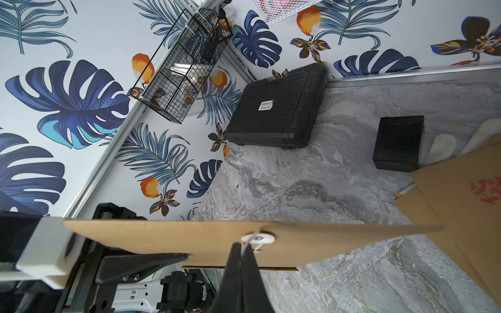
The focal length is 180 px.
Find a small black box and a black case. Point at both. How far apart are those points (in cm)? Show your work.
Small black box: pixel (400, 131), depth ≈ 36.4 cm
Black case: pixel (280, 126), depth ≈ 55.8 cm
Difference in the image plane ≈ 21.2 cm
Depth difference = 55.8 − 36.4 = 19.4 cm
Straight-line distance = √(difference in the image plane² + depth difference²) = √(21.2² + 19.4²) = 28.7 cm
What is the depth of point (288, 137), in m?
0.525
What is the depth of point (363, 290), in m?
0.327
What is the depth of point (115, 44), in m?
0.552
